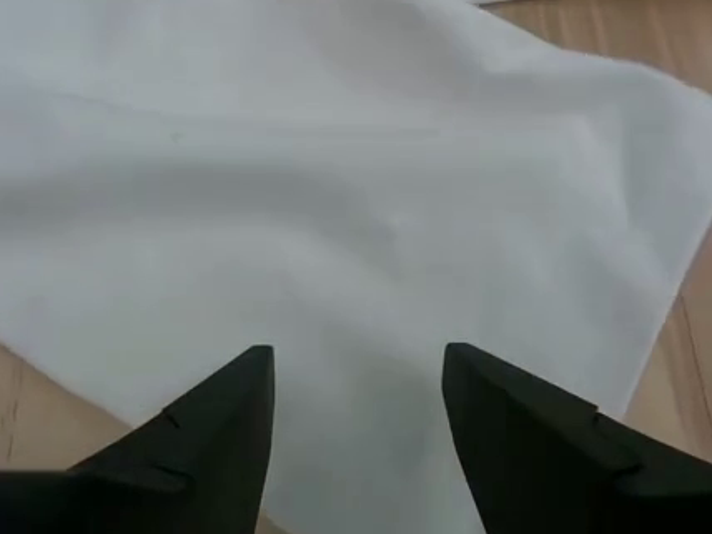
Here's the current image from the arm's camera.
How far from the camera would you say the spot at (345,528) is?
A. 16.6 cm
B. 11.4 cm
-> B. 11.4 cm
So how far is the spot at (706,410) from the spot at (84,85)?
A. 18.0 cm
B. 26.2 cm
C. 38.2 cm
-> A. 18.0 cm
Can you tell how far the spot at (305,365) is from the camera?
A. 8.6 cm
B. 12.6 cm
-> B. 12.6 cm
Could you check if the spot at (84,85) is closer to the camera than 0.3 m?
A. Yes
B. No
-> A. Yes
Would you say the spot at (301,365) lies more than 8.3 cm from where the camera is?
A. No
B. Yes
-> B. Yes
